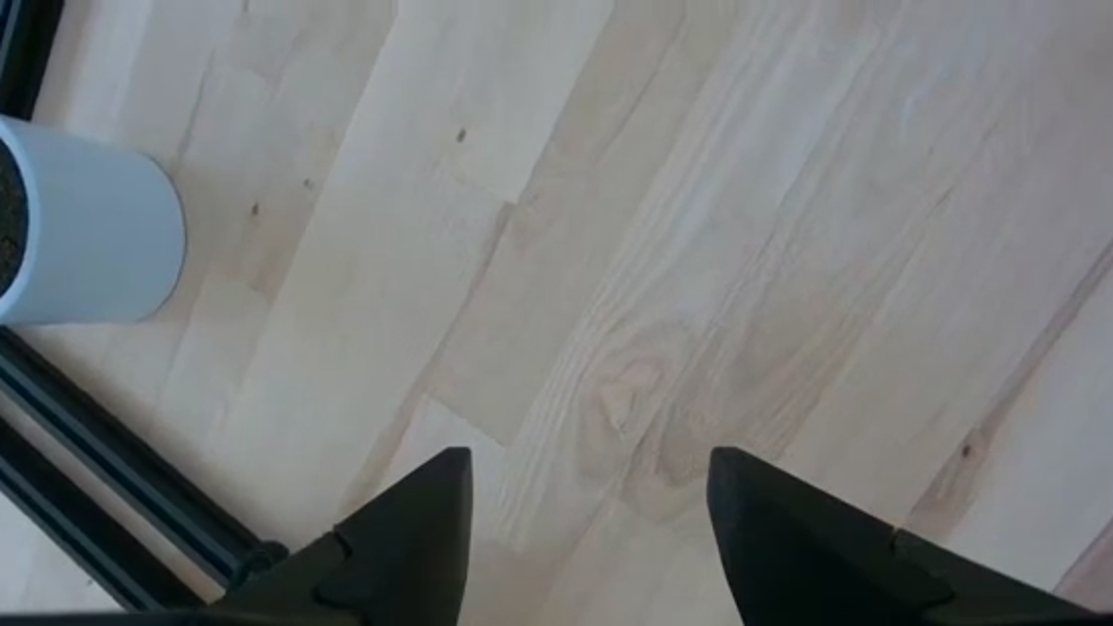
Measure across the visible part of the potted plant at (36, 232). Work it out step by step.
Actual size: about 8.8 cm
Opposite edges: (36, 127), (36, 323)
Size in the image = 323 - 127 = 196 px
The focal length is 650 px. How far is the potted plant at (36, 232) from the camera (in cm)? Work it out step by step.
Distance = focal length * actual size / size in the image = 650 * 8.8 / 196 = 29.2 cm
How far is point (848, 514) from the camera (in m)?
0.079
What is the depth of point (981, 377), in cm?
21.9
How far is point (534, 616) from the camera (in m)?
0.285
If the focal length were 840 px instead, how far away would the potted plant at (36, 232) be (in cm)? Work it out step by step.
Distance = focal length * actual size / size in the image = 840 * 8.8 / 196 = 37.7 cm
